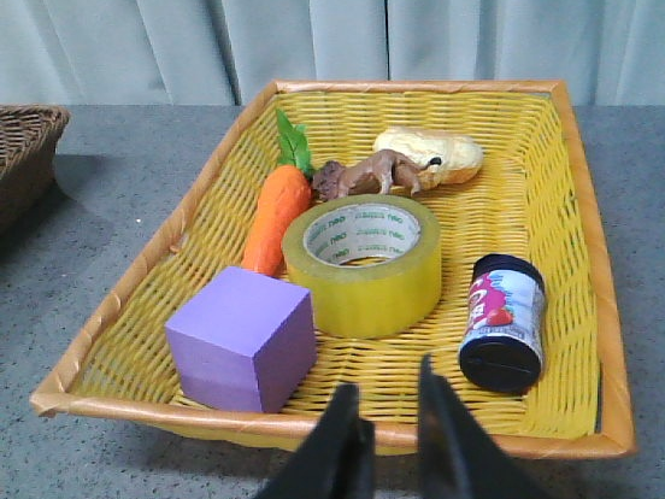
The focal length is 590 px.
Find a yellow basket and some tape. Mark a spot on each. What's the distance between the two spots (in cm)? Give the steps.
Yellow basket: pixel (528, 206), depth ≈ 50.1 cm
Tape: pixel (368, 300), depth ≈ 37.6 cm
Gap in the image plane ≈ 15.0 cm
Depth gap = 50.1 - 37.6 = 12.5 cm
Total distance = sqrt(gap in the image plane^2 + depth gap^2) = sqrt(15.0^2 + 12.5^2) = 19.5 cm
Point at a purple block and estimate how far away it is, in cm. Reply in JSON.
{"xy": [242, 339], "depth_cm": 31.9}
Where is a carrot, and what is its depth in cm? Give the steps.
Position in the image: (284, 197)
Edges: (260, 189), (309, 201)
Apparent span = sqrt((309 - 260)^2 + (201 - 189)^2) = 50 px
True span ≈ 4.1 cm
Depth = focal length * true span / apparent span = 590 * 4.1 / 50 = 48.4 cm
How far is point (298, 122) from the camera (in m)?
0.575
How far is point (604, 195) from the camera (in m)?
0.539
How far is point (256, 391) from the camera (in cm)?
32.3
